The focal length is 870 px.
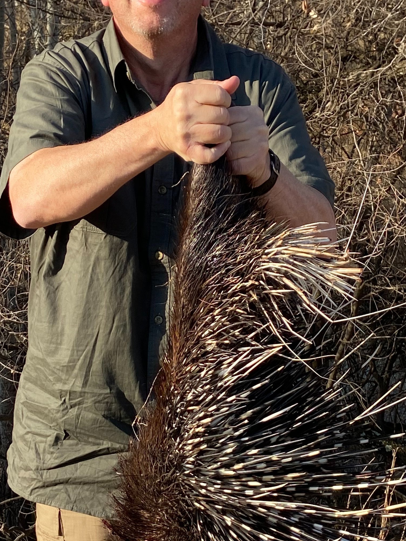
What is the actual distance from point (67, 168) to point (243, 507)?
3.27 feet

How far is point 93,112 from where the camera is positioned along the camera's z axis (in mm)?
2746

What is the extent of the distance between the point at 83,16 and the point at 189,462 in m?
4.76

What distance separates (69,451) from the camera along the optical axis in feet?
8.83

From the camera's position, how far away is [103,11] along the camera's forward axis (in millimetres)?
6293

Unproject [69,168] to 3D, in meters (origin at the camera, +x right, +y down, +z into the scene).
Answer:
(-0.35, -0.26, 2.28)

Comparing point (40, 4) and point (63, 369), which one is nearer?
point (63, 369)

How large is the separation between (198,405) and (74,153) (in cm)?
73

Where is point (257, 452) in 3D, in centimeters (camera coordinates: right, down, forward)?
(14, 47, 220)

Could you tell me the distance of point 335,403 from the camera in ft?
8.28

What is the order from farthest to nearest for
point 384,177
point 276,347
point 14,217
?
point 384,177, point 14,217, point 276,347

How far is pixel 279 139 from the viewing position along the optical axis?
274cm

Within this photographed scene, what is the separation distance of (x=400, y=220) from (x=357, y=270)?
3.48 meters

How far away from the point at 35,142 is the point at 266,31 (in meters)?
3.89

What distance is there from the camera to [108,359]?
265cm

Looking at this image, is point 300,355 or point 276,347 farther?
point 300,355

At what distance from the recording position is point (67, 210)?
7.64 ft

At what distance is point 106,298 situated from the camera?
2.65 metres

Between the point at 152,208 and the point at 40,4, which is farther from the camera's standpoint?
the point at 40,4

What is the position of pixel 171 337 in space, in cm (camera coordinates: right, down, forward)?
(-8, 18, 231)

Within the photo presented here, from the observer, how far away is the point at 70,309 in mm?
2690

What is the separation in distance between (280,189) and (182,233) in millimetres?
298

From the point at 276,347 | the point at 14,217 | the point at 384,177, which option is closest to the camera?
the point at 276,347
